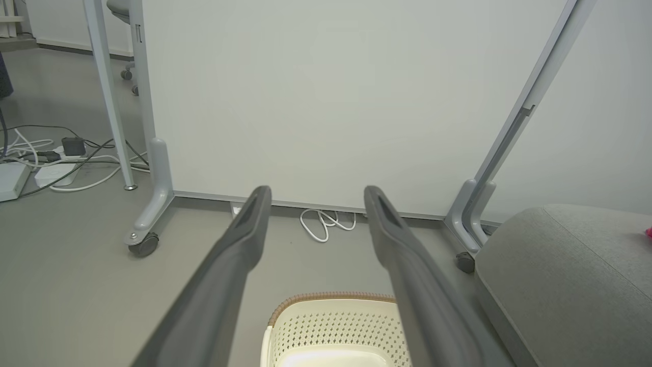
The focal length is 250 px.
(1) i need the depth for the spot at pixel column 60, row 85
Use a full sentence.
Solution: From the lens, the spot at pixel column 60, row 85 is about 138.2 centimetres away.
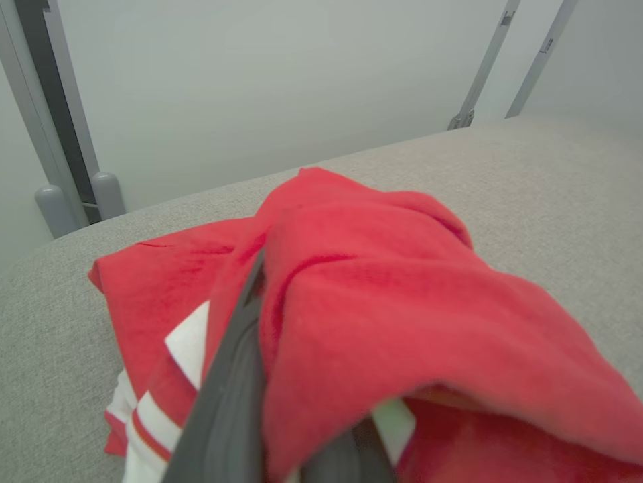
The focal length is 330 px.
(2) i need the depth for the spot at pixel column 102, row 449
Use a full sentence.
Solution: From the lens, the spot at pixel column 102, row 449 is about 13.8 centimetres away.
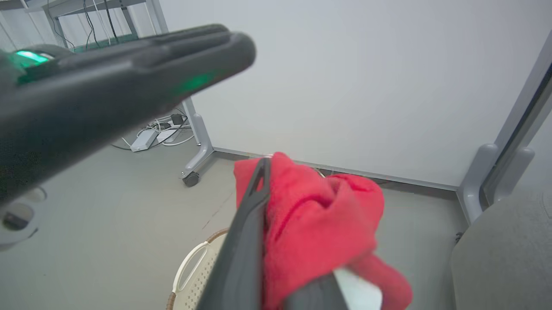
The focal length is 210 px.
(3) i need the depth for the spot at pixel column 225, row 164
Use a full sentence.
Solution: From the lens, the spot at pixel column 225, row 164 is about 96.1 centimetres away.
